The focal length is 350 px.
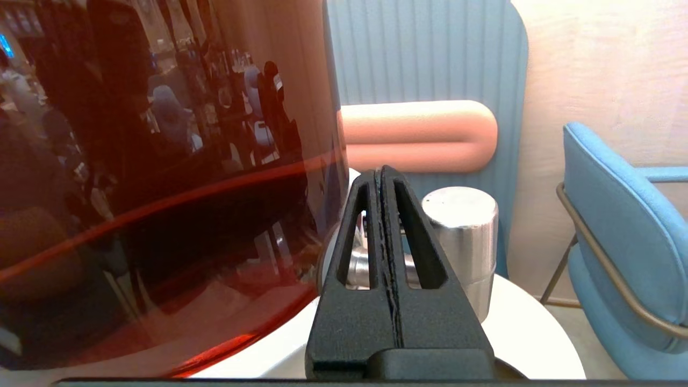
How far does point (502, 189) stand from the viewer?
1.034m

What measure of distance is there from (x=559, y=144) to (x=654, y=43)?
280 millimetres

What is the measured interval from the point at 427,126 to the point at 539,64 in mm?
306

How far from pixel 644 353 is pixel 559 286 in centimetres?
48.8

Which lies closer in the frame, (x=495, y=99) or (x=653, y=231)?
(x=653, y=231)

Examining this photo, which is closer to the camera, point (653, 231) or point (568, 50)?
point (653, 231)

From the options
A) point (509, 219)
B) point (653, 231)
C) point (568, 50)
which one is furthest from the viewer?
point (509, 219)

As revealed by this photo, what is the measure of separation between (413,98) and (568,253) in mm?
617

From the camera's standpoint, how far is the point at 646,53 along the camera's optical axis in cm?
79.7

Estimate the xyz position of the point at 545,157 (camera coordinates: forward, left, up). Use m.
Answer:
(0.965, -0.549, 0.113)

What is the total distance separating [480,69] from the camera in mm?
902

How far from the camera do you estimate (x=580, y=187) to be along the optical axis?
2.417ft

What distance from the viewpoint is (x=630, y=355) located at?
660 mm

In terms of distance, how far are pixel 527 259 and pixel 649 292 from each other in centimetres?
59.3

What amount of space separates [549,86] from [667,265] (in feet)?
1.773

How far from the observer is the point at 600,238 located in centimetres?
68.4

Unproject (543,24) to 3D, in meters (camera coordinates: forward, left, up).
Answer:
(0.826, -0.466, 0.410)

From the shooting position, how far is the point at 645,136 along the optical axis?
874mm

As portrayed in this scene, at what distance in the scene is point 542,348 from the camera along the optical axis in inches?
14.04

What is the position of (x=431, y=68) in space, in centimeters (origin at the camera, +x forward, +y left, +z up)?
(93.3, -22.9, 34.4)

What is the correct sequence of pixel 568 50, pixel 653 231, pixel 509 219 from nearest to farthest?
1. pixel 653 231
2. pixel 568 50
3. pixel 509 219

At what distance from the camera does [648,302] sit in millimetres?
556
